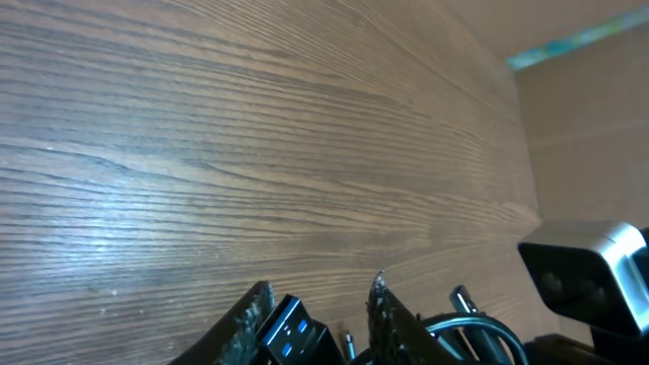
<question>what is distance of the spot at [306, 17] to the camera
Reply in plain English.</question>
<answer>The spot at [306, 17] sits 0.345 m from the camera.</answer>
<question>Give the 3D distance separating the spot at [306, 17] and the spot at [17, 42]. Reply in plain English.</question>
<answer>Measured in 3D, the distance from the spot at [306, 17] to the spot at [17, 42] is 0.243 m.</answer>
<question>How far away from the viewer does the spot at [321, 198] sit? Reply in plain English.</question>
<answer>Relative to the camera, the spot at [321, 198] sits at a depth of 0.314 m.</answer>
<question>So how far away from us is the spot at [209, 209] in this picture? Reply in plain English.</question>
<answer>In this image, the depth of the spot at [209, 209] is roughly 0.237 m.</answer>
